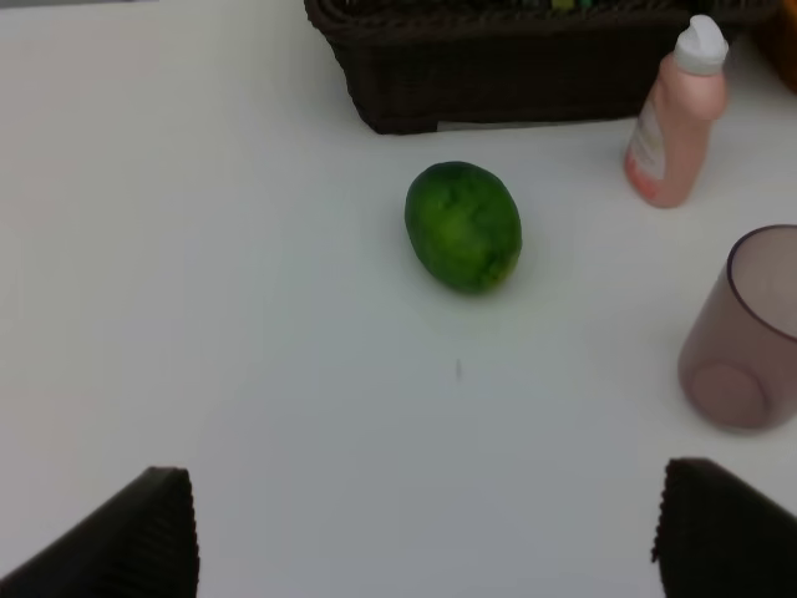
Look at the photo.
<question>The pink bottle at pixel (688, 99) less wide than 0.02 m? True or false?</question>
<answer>false</answer>
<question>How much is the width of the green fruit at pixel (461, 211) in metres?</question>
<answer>0.064</answer>
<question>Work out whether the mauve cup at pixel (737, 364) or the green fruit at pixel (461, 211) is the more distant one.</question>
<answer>green fruit</answer>
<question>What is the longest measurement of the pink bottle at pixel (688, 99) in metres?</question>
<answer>0.114</answer>
